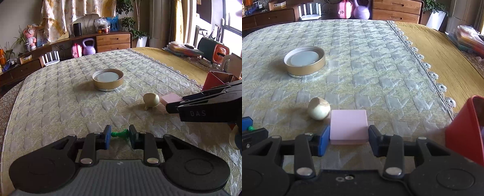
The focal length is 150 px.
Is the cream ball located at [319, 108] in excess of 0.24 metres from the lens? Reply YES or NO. NO
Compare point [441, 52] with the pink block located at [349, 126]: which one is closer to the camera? the pink block located at [349, 126]
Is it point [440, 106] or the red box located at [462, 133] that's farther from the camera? point [440, 106]
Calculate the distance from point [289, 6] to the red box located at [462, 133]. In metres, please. 1.820 metres
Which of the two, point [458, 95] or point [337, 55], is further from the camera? point [337, 55]
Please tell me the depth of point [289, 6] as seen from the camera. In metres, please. 1.307 metres
